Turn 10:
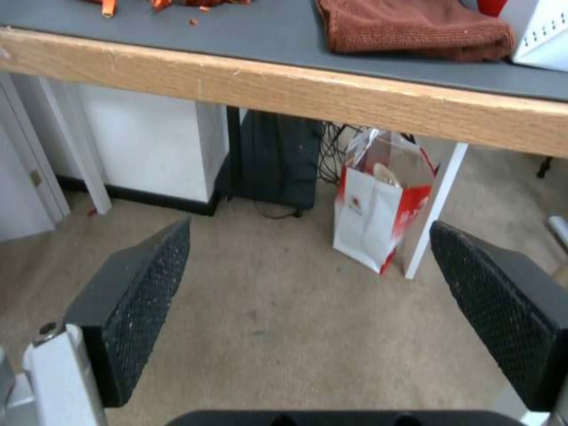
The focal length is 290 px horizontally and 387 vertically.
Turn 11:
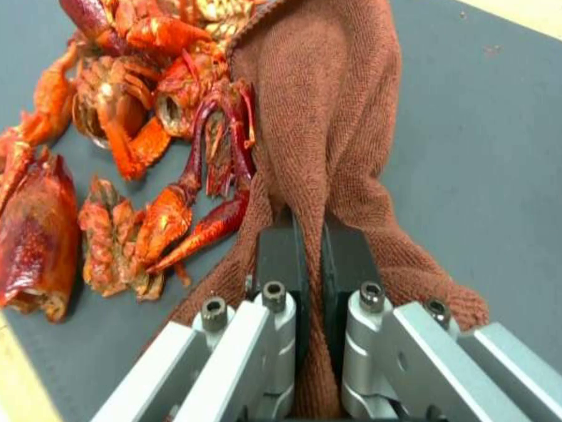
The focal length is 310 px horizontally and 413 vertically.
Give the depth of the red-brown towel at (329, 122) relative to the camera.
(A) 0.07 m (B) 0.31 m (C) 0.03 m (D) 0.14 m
D
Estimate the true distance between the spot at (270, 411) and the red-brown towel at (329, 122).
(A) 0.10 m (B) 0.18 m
A
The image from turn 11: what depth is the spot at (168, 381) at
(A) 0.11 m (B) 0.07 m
B
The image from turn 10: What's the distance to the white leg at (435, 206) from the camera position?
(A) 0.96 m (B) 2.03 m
A
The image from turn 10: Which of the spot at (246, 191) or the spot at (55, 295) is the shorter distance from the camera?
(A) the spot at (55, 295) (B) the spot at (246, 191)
A
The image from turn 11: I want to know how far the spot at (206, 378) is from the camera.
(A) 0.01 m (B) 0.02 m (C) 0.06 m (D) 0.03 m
C
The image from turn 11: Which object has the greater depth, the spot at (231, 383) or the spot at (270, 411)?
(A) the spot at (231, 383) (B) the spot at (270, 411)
B
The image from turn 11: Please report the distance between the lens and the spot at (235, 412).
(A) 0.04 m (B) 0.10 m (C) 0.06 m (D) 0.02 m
C
